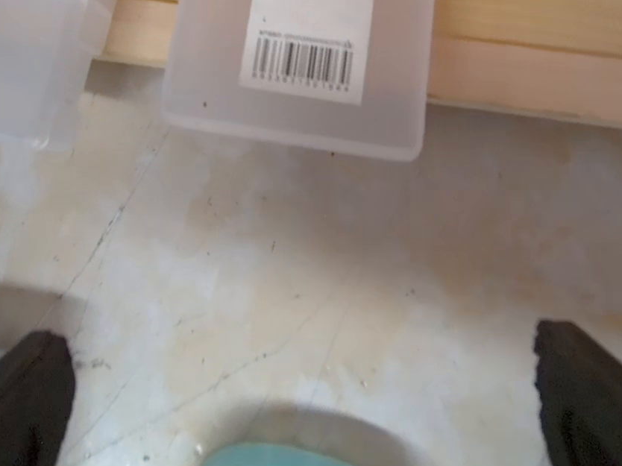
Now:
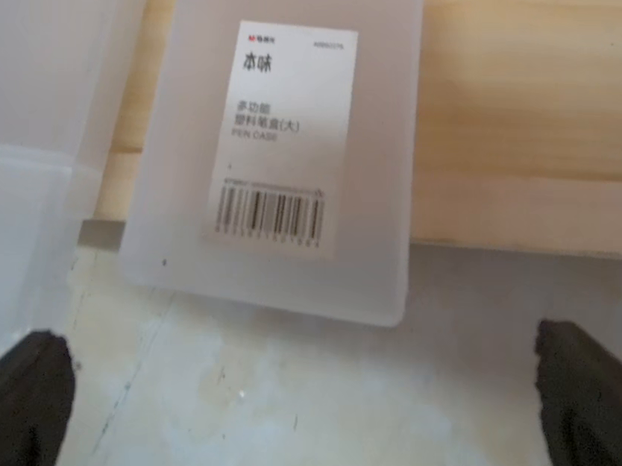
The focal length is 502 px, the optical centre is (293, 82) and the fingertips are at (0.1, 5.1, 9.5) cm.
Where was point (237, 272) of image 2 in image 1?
[269, 112]
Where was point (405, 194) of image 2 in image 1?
[425, 52]
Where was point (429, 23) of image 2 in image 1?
out of view
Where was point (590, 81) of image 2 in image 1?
out of view
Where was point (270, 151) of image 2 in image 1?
[302, 7]
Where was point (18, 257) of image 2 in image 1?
[34, 73]
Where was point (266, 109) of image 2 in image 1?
out of view
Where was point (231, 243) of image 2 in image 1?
[267, 87]
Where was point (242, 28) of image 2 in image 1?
out of view
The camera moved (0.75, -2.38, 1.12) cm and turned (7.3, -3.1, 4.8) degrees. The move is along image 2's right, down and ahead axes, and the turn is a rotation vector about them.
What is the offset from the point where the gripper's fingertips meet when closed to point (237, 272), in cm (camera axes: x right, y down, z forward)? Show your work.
In image 1: (269, 112)
Lens distortion: small, but non-square pixels can throw off triangulation
Estimated depth: about 12.6 cm
Right of the camera: about -1.4 cm
Down from the camera: about 4.5 cm
Offset = (right, down, depth) - fingertips = (-1.4, 4.5, 12.6) - (0.1, 5.1, 9.5) = (-1.5, -0.6, 3.1) cm
Between the fingers? no
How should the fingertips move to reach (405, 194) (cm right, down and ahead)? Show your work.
In image 1: (425, 52)
Lens distortion: small, but non-square pixels can throw off triangulation
Estimated depth: about 12.9 cm
Right of the camera: about 2.9 cm
Down from the camera: about 2.7 cm
Offset = (right, down, depth) - fingertips = (2.9, 2.7, 12.9) - (0.1, 5.1, 9.5) = (2.8, -2.4, 3.4) cm
Between the fingers? no
